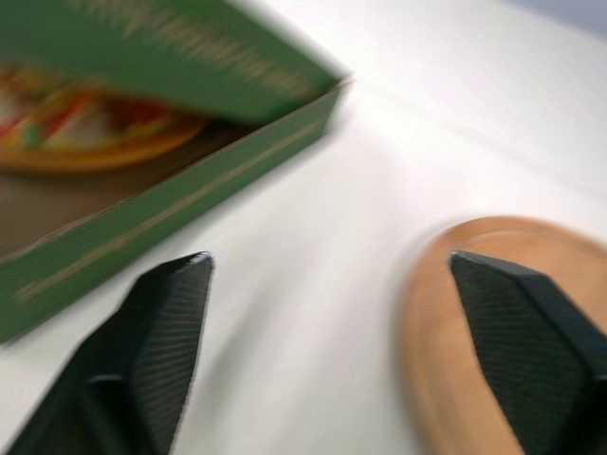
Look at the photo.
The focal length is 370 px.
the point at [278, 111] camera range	7.8 inches
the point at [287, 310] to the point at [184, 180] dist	3.1 inches
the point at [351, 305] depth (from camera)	7.6 inches
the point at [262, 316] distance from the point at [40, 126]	5.8 inches
